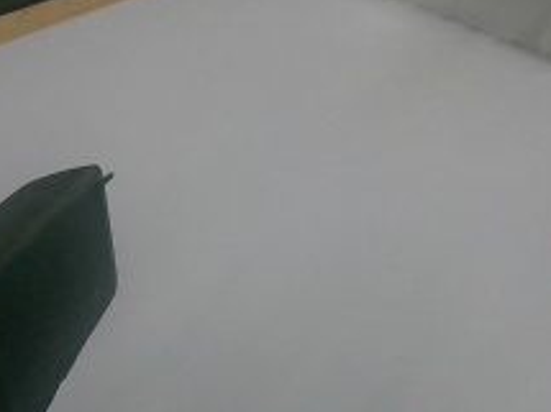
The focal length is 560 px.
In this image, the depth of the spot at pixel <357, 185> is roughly 29.9 cm.
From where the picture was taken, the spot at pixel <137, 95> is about 35.2 cm away.
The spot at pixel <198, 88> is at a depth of 36.0 cm.
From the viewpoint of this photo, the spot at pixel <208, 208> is 28.4 cm away.
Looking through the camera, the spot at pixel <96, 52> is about 38.6 cm away.
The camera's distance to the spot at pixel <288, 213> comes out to 28.2 cm.
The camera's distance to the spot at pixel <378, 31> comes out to 42.0 cm.
